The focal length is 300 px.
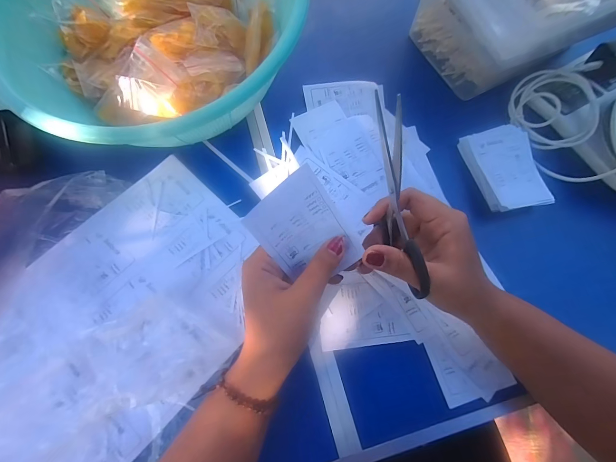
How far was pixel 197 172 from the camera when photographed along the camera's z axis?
0.35 metres

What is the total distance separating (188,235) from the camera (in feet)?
1.08

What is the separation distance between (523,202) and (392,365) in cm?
23.4

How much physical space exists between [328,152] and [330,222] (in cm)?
14.4

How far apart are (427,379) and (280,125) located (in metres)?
0.33

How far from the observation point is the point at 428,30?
0.41 metres

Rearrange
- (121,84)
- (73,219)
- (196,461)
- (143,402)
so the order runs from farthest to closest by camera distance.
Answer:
(73,219)
(121,84)
(143,402)
(196,461)

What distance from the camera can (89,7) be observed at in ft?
1.14

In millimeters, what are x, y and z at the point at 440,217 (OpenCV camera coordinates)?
(106, -11, 239)

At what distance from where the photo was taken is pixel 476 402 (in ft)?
0.94

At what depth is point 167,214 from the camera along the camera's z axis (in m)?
0.33

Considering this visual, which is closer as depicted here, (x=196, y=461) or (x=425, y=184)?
(x=196, y=461)

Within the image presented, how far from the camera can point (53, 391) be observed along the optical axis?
0.28 m

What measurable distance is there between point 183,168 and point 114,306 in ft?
0.54

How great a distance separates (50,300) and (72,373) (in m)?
0.07

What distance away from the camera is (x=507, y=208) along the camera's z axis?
33.2cm

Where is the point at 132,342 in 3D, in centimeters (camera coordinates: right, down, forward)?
(-17.0, 10.8, 28.9)

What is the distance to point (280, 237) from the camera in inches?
9.38

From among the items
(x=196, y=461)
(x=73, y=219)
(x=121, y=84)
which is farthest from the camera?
(x=73, y=219)

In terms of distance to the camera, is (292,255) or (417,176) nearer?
(292,255)

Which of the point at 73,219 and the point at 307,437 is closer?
the point at 307,437

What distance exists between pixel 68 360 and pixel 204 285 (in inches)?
5.43

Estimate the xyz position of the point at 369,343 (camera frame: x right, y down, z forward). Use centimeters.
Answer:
(6.2, 11.3, 30.1)
